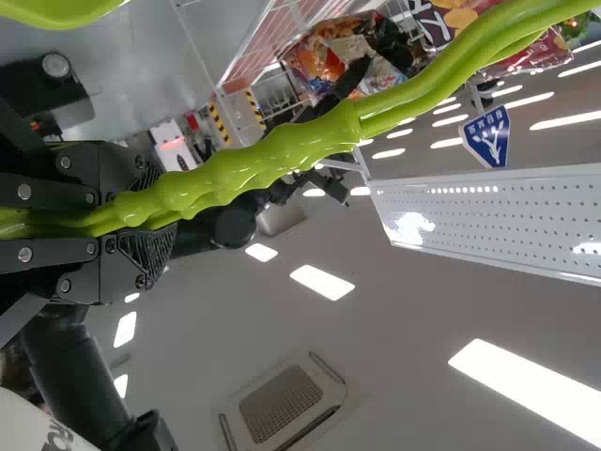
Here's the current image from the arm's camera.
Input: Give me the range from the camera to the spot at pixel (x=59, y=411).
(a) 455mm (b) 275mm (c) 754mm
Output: a
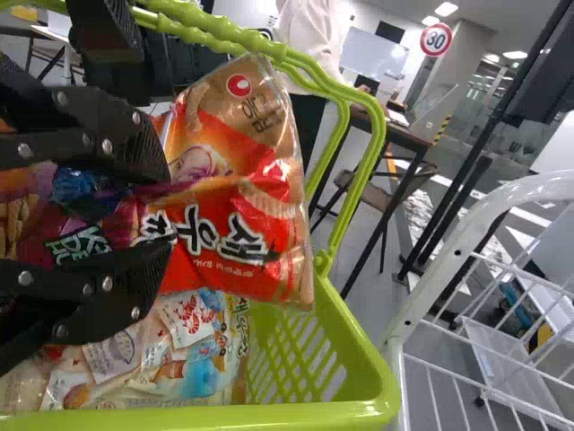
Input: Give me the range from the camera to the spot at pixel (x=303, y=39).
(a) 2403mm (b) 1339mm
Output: b
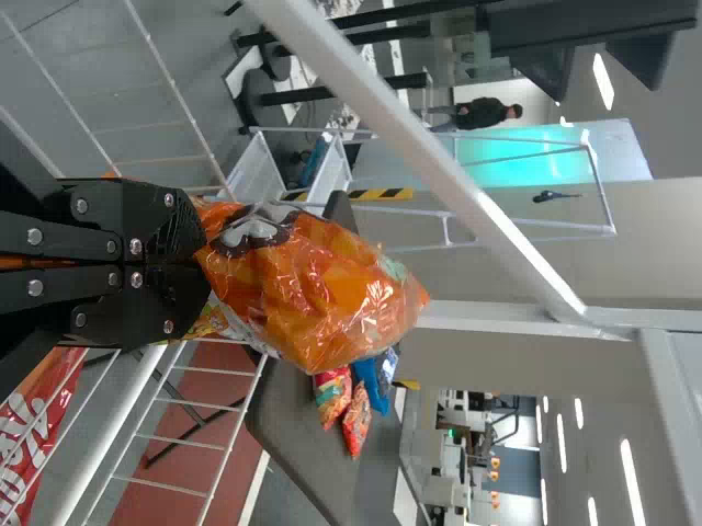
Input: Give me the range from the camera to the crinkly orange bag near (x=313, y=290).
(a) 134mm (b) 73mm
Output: a
